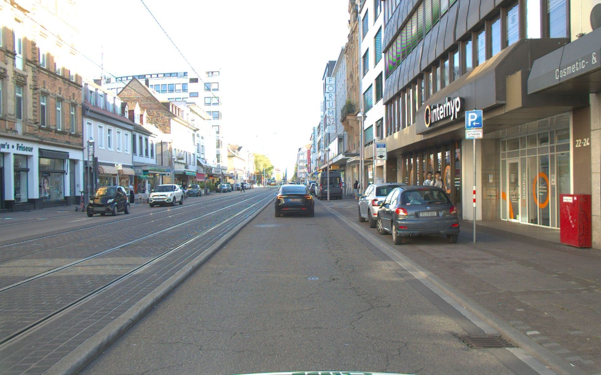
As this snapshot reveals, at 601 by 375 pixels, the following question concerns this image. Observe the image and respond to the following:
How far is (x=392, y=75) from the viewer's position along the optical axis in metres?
32.6

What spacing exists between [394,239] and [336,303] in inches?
256

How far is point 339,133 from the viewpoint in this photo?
68.8m

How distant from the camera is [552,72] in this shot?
9706 millimetres

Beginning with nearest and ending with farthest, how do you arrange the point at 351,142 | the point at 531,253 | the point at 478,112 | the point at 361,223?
1. the point at 531,253
2. the point at 478,112
3. the point at 361,223
4. the point at 351,142

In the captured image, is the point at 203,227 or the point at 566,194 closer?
the point at 566,194

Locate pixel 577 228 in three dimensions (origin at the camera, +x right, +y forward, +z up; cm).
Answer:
(599, 1115, -93)

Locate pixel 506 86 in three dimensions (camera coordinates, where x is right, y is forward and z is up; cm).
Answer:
(469, 1176, 218)

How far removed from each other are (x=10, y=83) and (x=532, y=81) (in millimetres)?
29385

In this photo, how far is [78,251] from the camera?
1136 centimetres

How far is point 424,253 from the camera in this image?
36.3ft

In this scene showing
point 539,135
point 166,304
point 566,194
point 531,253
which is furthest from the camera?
point 539,135

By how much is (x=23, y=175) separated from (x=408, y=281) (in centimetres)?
3096

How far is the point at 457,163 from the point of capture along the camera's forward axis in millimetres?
20603

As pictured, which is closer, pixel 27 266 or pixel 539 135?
pixel 27 266

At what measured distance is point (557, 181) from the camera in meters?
15.3

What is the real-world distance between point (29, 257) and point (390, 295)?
765cm

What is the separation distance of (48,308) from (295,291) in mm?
3214

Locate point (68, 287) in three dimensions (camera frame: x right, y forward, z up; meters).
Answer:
(-3.43, 7.32, -1.43)

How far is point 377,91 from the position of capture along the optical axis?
3945 centimetres

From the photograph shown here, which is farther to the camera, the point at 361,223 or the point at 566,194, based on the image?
the point at 361,223

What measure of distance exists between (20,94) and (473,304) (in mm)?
32034

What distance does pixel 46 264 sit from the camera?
9.53 m
